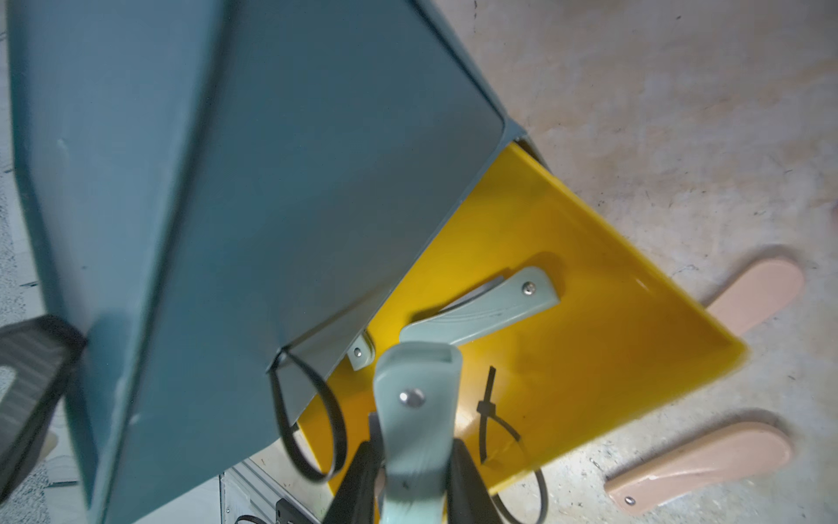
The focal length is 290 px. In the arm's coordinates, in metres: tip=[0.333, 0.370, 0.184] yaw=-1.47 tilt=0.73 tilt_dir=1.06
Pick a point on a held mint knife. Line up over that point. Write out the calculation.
Held mint knife: at (414, 400)
Where the gripper would land: (415, 443)
Gap right in the picture ~ 0.009 m
Gap up in the picture ~ 0.021 m
Picture right, in the arm's axes = (cos(yaw), sin(yaw)) = (cos(-1.47), sin(-1.47)) = (0.101, -0.995)
Picture up, in the arm's axes = (-sin(yaw), cos(yaw)) = (0.995, 0.101)
Move = gap right * picture right + gap up * picture up = 0.009 * (0.101, -0.995) + 0.021 * (0.995, 0.101) = (0.022, -0.007) m
New position = tip + move = (0.333, 0.370) + (0.022, -0.007) = (0.355, 0.363) m
Length of the move = sqrt(0.022**2 + (-0.007)**2) = 0.023 m
Already lined up (within 0.02 m)? 0.023 >= 0.02, so no
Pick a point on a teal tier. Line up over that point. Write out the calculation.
Teal tier: at (349, 175)
Where the gripper would land: (415, 443)
Gap right in the picture ~ 0.008 m, ignoring height (the point only appears left of the landing spot because of the viewpoint)
Gap up in the picture ~ 0.071 m
Picture right, in the arm's axes = (cos(yaw), sin(yaw)) = (cos(-1.47), sin(-1.47)) = (0.101, -0.995)
Picture up, in the arm's axes = (-sin(yaw), cos(yaw)) = (0.995, 0.101)
Move = gap right * picture right + gap up * picture up = 0.008 * (0.101, -0.995) + 0.071 * (0.995, 0.101) = (0.071, -0.001) m
New position = tip + move = (0.333, 0.370) + (0.071, -0.001) = (0.404, 0.369) m
Length of the move = sqrt(0.071**2 + (-0.001)**2) = 0.071 m
Already lined up (within 0.02 m)? 0.071 >= 0.02, so no
